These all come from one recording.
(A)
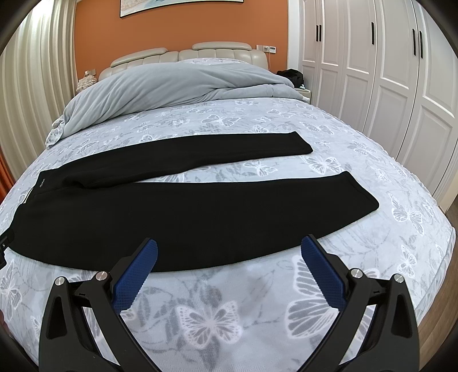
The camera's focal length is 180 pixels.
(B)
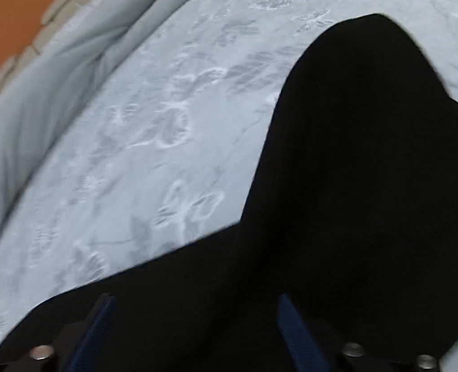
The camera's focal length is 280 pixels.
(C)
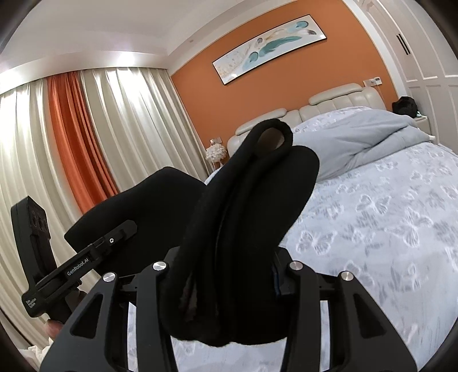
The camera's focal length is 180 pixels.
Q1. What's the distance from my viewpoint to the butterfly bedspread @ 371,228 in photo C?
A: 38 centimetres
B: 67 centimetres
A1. A

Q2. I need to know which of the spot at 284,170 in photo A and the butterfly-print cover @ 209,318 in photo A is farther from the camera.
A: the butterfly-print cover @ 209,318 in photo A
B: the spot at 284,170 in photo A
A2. B

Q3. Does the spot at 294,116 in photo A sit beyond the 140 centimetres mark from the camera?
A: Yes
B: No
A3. B

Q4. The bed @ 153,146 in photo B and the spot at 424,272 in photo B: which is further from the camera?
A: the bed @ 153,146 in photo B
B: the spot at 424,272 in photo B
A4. A

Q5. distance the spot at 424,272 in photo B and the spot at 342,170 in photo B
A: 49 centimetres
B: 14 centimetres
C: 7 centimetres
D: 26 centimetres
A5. C

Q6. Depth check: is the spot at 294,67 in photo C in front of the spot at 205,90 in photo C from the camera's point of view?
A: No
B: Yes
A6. B

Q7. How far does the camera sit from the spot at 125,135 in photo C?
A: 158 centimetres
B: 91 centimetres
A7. A

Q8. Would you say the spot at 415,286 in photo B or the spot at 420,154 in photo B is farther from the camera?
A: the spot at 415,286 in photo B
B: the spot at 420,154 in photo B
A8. B

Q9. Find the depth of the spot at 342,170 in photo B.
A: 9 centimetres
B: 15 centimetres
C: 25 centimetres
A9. B

